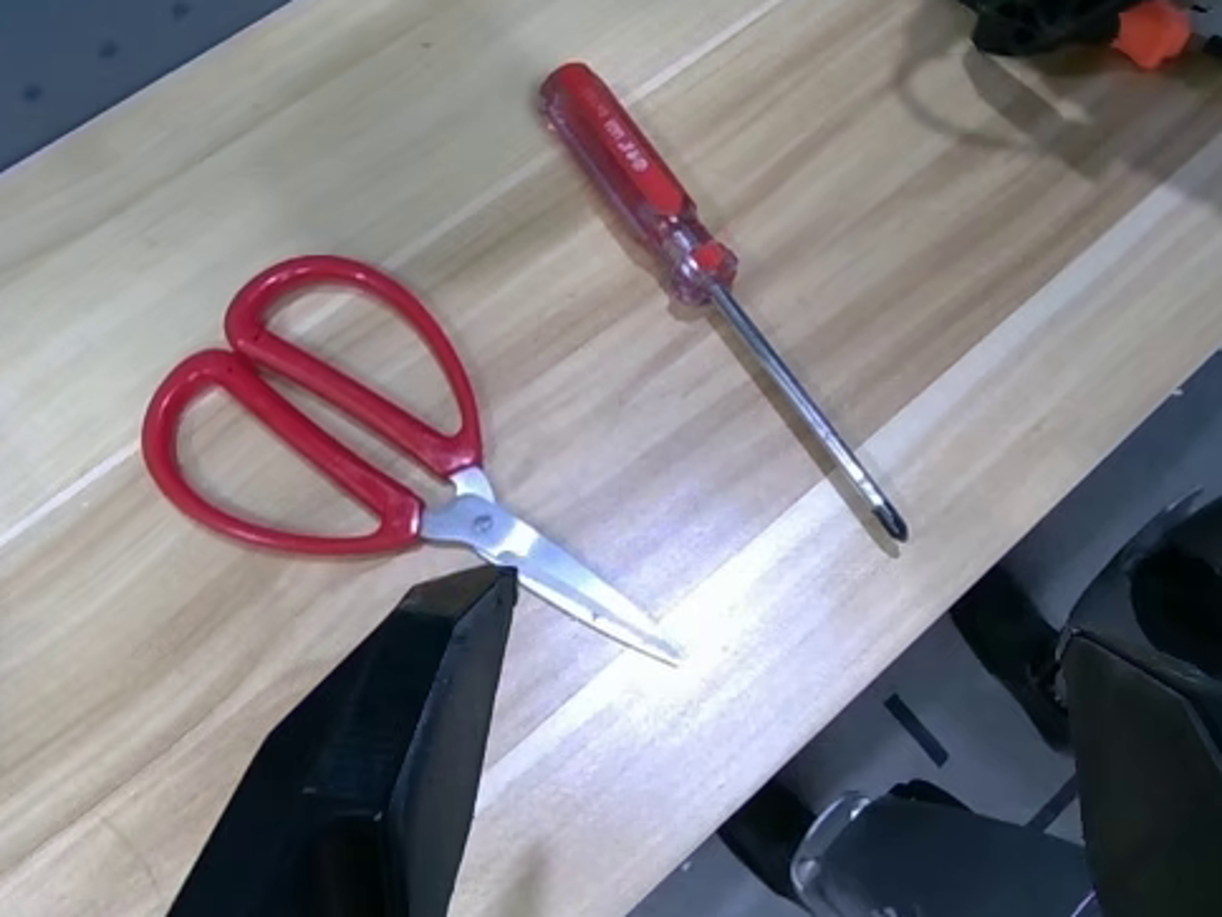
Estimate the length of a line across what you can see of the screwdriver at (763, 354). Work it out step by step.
Physical size ≈ 18.2 cm
Edges: (552, 73), (903, 539)
Size in the image = √((903 − 552)² + (539 − 73)²) = 583 px
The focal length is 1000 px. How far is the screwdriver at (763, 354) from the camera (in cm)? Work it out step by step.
Depth = focal length × physical size ÷ size in the image = 1000 × 18.2 ÷ 583 = 31.2 cm
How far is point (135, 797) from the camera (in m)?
0.268
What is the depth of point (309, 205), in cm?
32.2
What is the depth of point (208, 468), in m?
0.295
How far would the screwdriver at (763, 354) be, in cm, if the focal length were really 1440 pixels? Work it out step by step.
Depth = focal length × physical size ÷ size in the image = 1440 × 18.2 ÷ 583 = 45.0 cm
